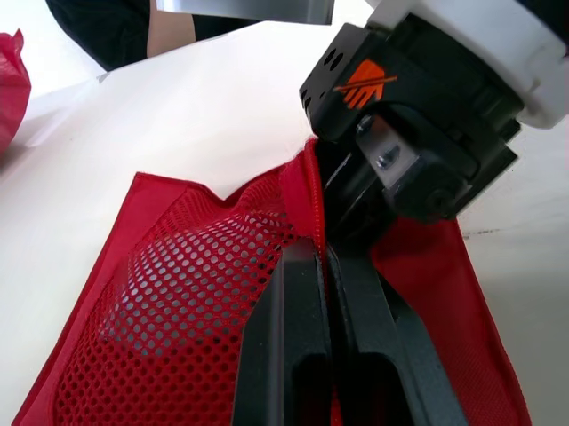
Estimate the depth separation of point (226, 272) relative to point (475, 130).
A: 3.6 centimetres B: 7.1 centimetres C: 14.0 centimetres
A

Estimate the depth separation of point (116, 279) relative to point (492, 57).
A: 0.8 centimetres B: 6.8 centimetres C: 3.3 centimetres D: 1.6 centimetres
B

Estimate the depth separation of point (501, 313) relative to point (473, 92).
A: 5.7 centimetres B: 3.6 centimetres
B

